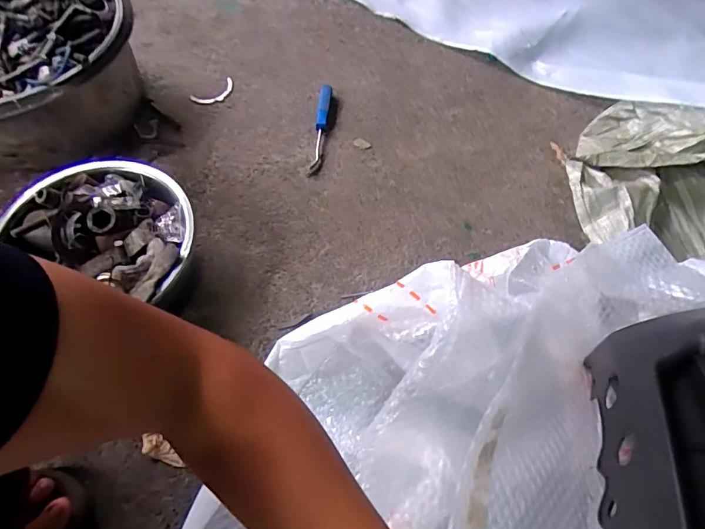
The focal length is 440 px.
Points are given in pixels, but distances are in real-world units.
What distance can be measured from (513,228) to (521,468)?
0.378m

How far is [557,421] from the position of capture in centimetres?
51.1

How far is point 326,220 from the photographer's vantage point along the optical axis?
71.1 cm

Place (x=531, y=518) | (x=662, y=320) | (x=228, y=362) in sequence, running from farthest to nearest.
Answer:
(x=662, y=320) > (x=531, y=518) > (x=228, y=362)

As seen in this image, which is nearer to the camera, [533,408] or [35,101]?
[533,408]

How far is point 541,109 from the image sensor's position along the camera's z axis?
2.619 feet

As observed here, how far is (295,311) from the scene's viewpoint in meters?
0.637

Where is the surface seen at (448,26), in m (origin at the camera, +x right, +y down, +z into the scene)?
(0.196, -0.485, 0.890)

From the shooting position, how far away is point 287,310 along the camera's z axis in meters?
0.638

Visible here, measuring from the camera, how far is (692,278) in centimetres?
47.3

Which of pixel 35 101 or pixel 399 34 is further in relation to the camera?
pixel 399 34

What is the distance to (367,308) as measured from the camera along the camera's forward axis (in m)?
0.522

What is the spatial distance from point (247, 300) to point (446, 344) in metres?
0.315

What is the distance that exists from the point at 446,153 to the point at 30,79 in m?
0.651

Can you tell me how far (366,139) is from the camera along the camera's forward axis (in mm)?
780

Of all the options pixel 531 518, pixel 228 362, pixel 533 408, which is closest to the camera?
pixel 228 362

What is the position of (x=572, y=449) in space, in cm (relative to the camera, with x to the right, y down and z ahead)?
(24.5, 20.6, 48.6)

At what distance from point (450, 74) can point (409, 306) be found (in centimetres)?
55.0

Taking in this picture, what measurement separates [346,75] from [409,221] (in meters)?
0.350

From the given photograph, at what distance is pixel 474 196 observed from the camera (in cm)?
72.1

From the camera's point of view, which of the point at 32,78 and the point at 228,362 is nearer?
the point at 228,362

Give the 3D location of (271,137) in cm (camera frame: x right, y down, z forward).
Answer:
(-14.8, -23.3, 80.0)

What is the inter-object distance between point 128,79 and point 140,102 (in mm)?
65
